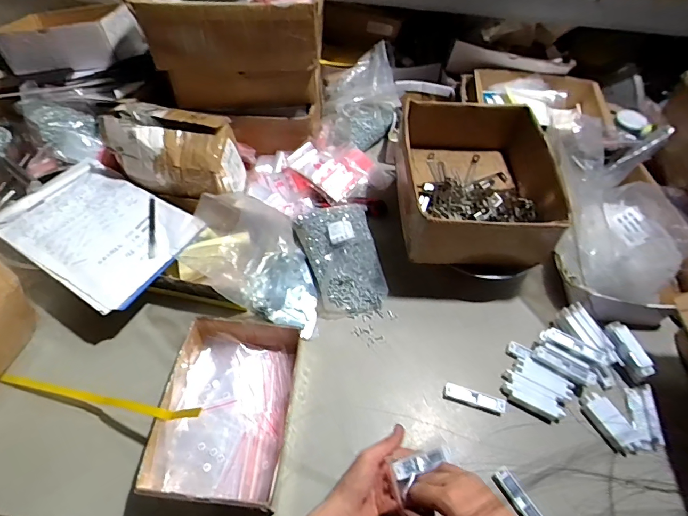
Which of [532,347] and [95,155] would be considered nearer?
[532,347]

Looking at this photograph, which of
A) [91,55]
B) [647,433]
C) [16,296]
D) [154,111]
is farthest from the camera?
[91,55]

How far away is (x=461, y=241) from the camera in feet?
2.23

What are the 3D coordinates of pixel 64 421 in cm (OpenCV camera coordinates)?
(-41.2, 24.1, 60.5)

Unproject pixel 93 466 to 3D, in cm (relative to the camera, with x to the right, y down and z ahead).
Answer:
(-35.9, 29.9, 58.9)

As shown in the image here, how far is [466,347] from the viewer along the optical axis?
0.71 m

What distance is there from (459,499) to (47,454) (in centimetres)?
56.6

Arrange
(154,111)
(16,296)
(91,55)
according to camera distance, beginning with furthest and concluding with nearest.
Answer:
1. (91,55)
2. (154,111)
3. (16,296)

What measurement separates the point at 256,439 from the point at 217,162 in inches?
18.68

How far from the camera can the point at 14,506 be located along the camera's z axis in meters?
0.56

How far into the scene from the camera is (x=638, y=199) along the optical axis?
838mm

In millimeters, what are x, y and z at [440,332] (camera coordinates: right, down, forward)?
(170, 130, 720)

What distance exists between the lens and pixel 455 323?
2.403 feet

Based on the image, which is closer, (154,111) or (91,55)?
(154,111)

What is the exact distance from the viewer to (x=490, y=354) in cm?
70.8

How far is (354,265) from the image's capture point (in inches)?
30.33

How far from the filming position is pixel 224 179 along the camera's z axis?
79.5 centimetres

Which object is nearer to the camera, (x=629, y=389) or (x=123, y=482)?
(x=123, y=482)

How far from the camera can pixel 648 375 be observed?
2.186ft

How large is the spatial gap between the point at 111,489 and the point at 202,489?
13.6 centimetres

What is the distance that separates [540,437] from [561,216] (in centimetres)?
37.5

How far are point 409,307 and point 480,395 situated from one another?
185mm

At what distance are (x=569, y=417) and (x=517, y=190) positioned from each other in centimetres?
42.9
